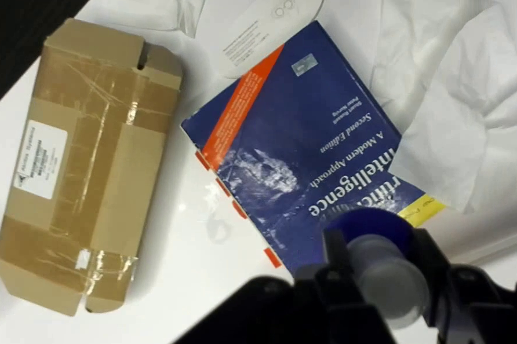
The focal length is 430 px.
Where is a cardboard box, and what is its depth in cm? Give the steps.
Pixel: (109, 77)
Endpoints: (52, 309), (120, 31)
Size in the image = sqrt((120 - 52)^2 + (309 - 31)^2) = 286 px
True size: about 31.3 cm
Distance from the camera = focal length * true size / size in the image = 430 * 31.3 / 286 = 47.1 cm
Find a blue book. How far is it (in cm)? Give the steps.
Pixel: (294, 135)
Endpoints: (244, 212), (382, 111)
Size in the image = sqrt((382 - 244)^2 + (212 - 111)^2) = 171 px
True size: about 18.1 cm
Distance from the camera = focal length * true size / size in the image = 430 * 18.1 / 171 = 45.5 cm
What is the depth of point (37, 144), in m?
0.456
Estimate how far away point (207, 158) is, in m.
0.456
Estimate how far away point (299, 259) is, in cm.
46.2
